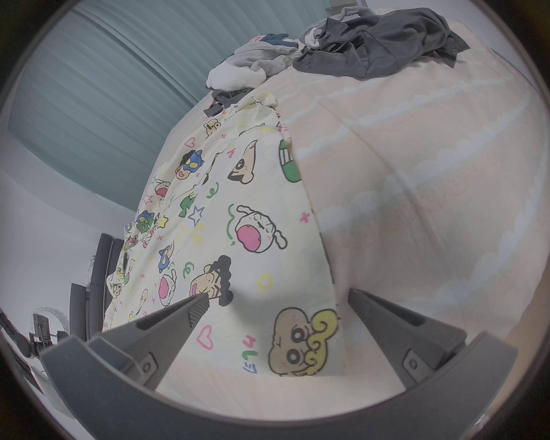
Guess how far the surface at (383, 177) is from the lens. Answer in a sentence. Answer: The depth of the surface at (383, 177) is 8.8 centimetres.
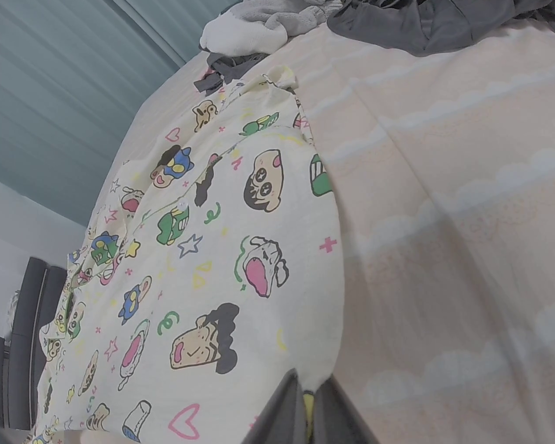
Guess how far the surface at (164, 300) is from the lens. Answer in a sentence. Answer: The depth of the surface at (164, 300) is 17.0 centimetres.
